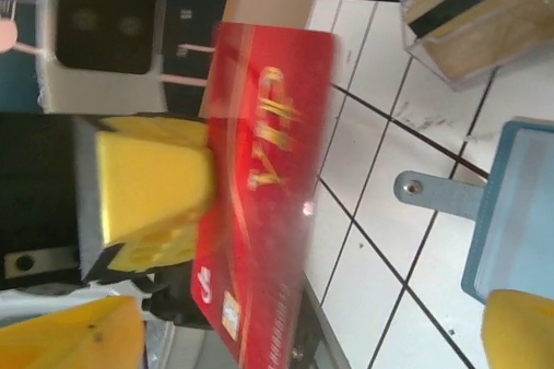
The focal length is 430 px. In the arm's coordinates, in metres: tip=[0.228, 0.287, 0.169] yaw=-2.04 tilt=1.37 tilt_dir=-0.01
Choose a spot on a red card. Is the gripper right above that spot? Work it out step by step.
Red card: pixel (270, 80)
Where the gripper would land: (311, 315)
Offset right in the image ≈ 0.022 m, ignoring height (the point only appears left of the landing spot because of the viewpoint)
Offset up in the image ≈ 0.044 m
Image right, in the arm's axes = (cos(yaw), sin(yaw)) = (cos(-2.04), sin(-2.04)) = (-0.452, -0.892)
Image up, in the arm's axes = (-sin(yaw), cos(yaw)) = (0.892, -0.452)
Move = offset right * image right + offset up * image up = 0.022 * (-0.452, -0.892) + 0.044 * (0.892, -0.452) = (0.029, -0.040) m
Target = tip + move = (0.228, 0.287) + (0.029, -0.040) = (0.257, 0.247) m
Distance to move = sqrt(0.029^2 + (-0.040)^2) = 0.049 m
Lined up (within 0.02 m)? 0.049 >= 0.02, so no
